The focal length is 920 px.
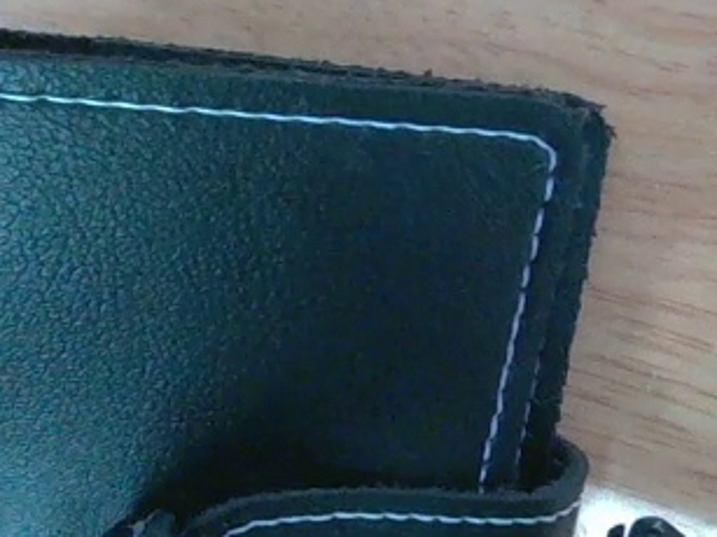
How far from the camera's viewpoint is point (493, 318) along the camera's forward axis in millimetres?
89

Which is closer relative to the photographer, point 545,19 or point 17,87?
point 17,87

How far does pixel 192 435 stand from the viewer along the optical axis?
0.303 ft

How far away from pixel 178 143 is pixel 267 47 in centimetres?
3.6

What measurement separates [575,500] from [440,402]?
19mm

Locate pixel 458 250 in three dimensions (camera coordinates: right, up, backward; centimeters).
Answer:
(1.0, 0.2, -8.7)

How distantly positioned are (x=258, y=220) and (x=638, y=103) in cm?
4.6

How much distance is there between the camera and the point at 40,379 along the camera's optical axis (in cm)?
9.0

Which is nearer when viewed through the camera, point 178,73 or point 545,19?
point 178,73

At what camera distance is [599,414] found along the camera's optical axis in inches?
4.41

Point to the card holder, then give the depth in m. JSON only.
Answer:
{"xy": [185, 272], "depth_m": 0.088}

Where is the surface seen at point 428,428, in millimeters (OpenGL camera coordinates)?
(7, -16, -92)

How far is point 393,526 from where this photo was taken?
0.300 ft

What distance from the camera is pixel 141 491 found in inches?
3.69

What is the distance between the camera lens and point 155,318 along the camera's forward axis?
0.09 meters

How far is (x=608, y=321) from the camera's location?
0.11m
